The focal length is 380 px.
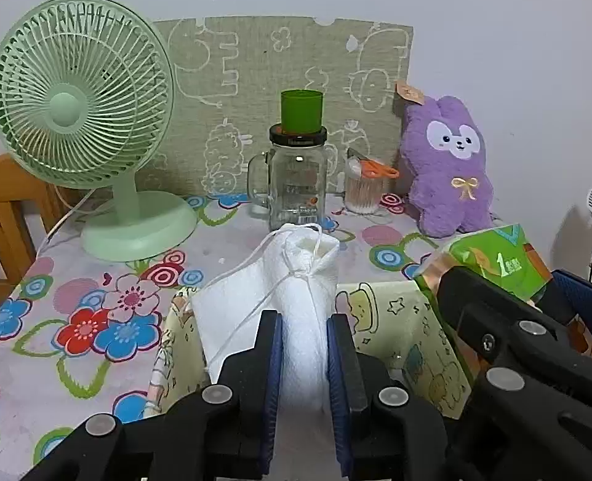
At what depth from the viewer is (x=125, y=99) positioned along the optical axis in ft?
1.06

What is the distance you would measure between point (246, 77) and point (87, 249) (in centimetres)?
33.7

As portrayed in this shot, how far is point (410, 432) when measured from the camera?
6.4 cm

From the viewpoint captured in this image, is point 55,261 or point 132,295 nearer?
point 132,295

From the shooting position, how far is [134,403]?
0.28m

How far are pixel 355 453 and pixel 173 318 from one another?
193mm

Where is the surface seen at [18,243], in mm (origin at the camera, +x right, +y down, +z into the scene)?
(-540, 13, 592)

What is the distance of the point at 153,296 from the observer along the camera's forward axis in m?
0.40

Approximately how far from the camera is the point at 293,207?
0.48 metres

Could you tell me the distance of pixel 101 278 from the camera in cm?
41.7

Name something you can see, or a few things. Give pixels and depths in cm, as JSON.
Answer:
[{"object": "pale yellow fabric storage box", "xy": [426, 349], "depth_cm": 26.8}, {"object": "purple plush bunny", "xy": [450, 164], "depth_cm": 49.3}, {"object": "rolled white cloth", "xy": [306, 287], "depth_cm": 12.8}, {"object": "cotton swab holder", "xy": [364, 189], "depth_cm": 54.3}, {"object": "green desk fan", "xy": [87, 127], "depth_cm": 32.0}]

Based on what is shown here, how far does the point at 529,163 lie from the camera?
0.63 m

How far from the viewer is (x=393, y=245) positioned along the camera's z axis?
1.617 ft

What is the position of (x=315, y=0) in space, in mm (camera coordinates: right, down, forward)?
(27, -346, 467)

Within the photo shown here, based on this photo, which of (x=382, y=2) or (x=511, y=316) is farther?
(x=382, y=2)

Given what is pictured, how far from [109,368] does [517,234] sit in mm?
335

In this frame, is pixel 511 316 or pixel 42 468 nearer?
pixel 42 468

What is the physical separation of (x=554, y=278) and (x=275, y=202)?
0.39m
